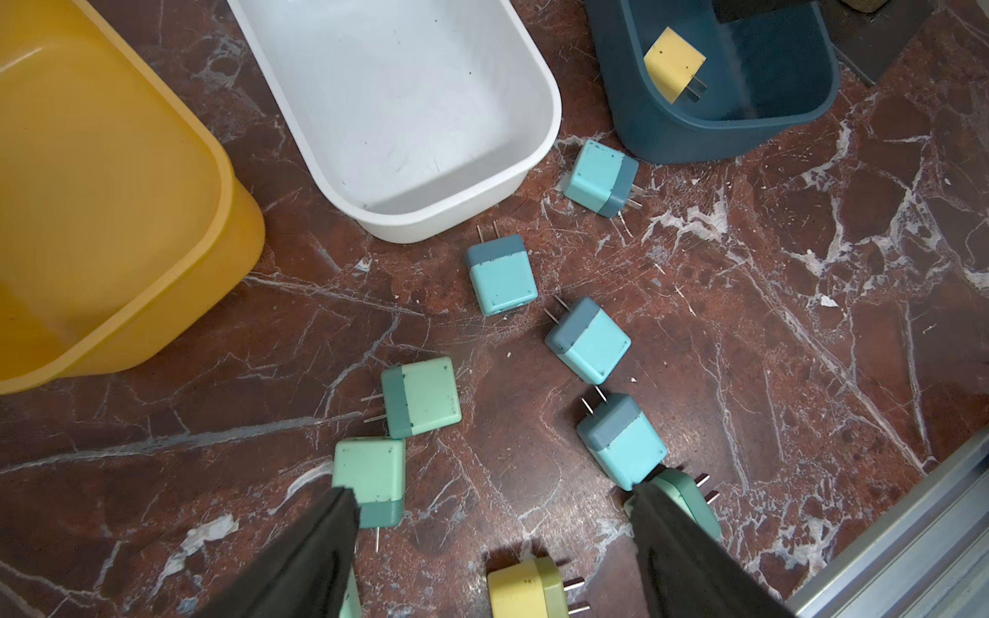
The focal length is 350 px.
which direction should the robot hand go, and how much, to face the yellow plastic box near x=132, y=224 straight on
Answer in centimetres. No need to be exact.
25 to the left; 3 up
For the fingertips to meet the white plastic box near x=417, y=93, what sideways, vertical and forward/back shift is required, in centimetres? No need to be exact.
6 to the left; 11 up; 26 forward
